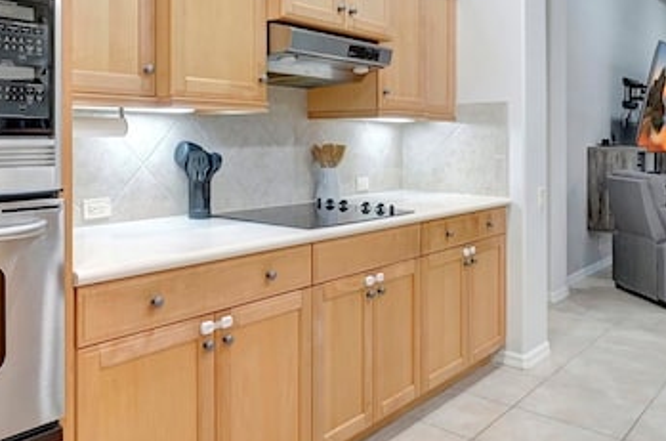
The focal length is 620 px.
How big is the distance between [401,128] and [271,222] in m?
1.82

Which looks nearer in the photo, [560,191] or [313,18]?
[313,18]

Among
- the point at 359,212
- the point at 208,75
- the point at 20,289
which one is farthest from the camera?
the point at 359,212

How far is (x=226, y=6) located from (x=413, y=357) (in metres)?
1.72

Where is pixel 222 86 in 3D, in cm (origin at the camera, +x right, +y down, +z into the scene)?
(-40, -48, 219)

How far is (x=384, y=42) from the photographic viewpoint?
3.09 meters

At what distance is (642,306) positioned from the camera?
5.28 metres

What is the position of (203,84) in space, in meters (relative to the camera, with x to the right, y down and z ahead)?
(-0.46, -0.48, 2.12)

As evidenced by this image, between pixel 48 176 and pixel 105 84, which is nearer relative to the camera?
pixel 48 176

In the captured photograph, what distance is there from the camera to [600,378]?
3.70 meters

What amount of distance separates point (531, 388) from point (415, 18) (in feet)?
6.70

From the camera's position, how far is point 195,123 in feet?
8.50

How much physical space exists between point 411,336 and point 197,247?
132 cm

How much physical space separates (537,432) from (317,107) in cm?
182

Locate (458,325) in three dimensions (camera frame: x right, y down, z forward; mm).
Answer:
(600, 516, 3261)

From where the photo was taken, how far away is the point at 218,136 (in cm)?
271

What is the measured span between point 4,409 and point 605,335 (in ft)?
13.3

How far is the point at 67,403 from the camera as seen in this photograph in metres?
1.49

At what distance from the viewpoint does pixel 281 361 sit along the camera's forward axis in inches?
84.3

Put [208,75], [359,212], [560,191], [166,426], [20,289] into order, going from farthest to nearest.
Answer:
[560,191], [359,212], [208,75], [166,426], [20,289]

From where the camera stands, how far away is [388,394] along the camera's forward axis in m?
2.74

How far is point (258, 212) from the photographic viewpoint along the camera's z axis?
280 cm

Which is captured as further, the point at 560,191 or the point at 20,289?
the point at 560,191
